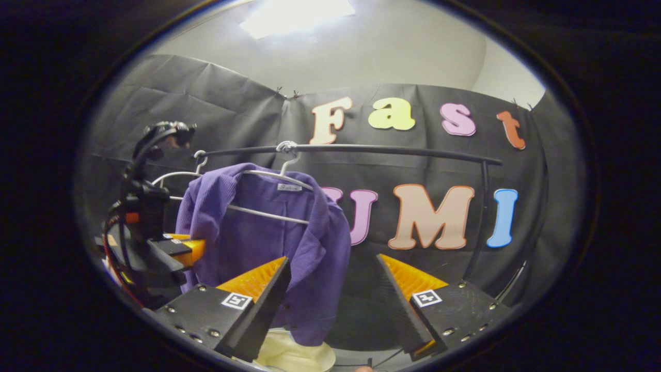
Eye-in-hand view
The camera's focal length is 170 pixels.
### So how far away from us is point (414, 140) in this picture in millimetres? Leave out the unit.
675

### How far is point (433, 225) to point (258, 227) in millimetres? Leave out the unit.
613

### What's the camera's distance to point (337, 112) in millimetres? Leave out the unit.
876

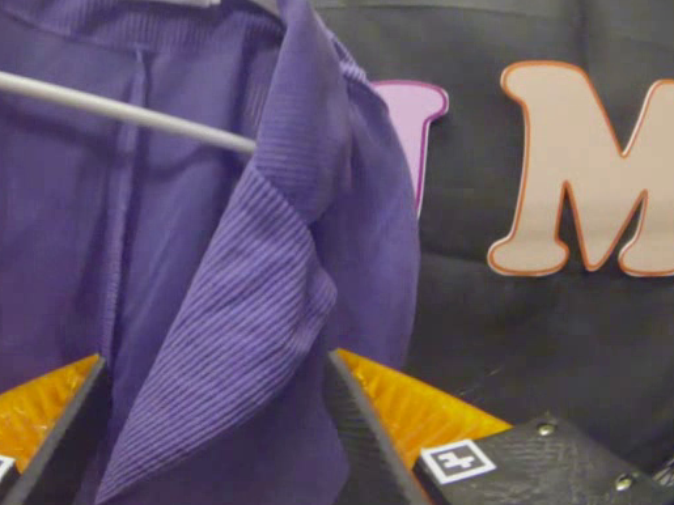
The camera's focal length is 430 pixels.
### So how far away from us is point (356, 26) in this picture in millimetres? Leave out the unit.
519

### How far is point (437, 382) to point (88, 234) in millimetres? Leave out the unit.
555

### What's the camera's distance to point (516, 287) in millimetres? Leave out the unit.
535

